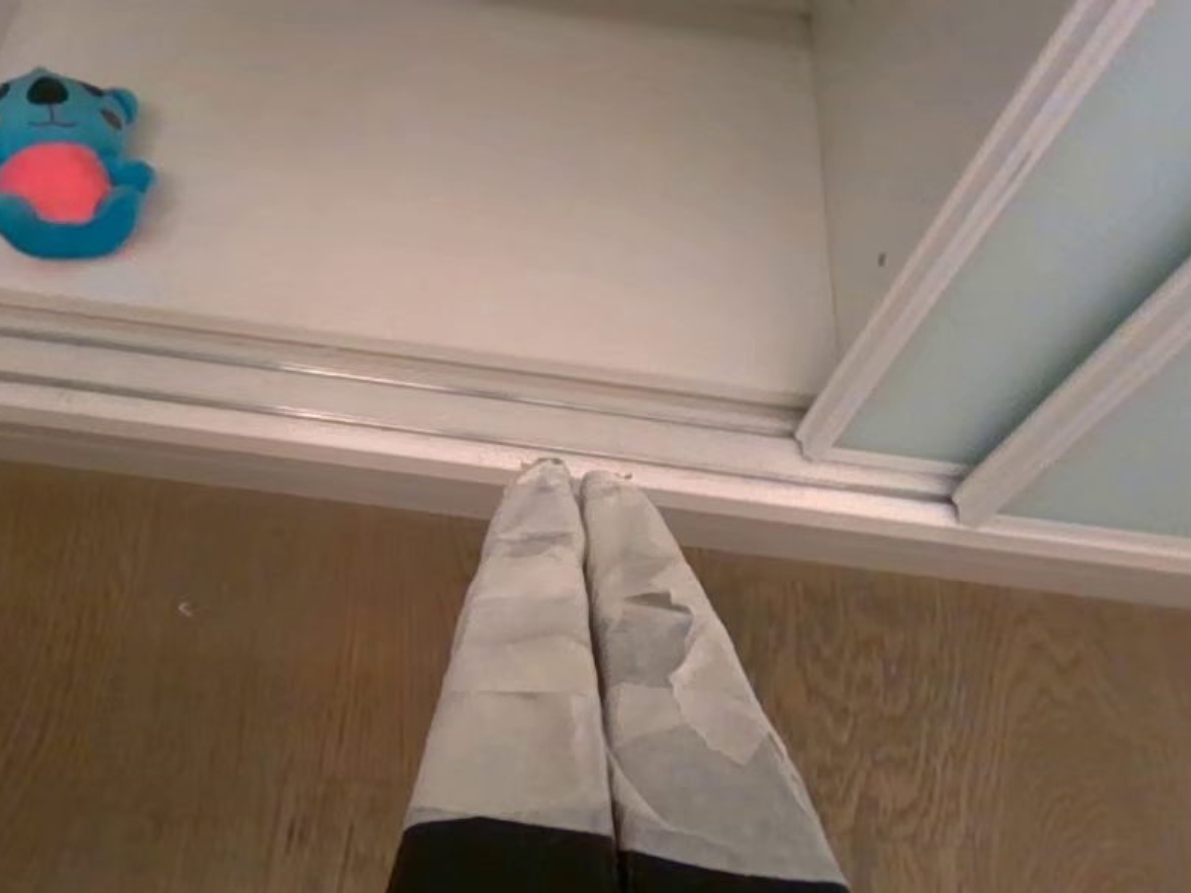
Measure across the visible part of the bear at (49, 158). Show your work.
True size ≈ 14.0 cm
Endpoints: (25, 254), (70, 78)
Size in pixels = √((70 - 25)² + (254 - 78)²) = 182 px
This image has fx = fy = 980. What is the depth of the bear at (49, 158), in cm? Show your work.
Distance = focal length × true size / size in pixels = 980 × 14.0 / 182 = 75.4 cm
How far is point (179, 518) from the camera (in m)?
0.752
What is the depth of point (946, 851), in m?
0.692
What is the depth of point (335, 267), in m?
0.770
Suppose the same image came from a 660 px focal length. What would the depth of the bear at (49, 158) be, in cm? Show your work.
Distance = focal length × true size / size in pixels = 660 × 14.0 / 182 = 50.8 cm
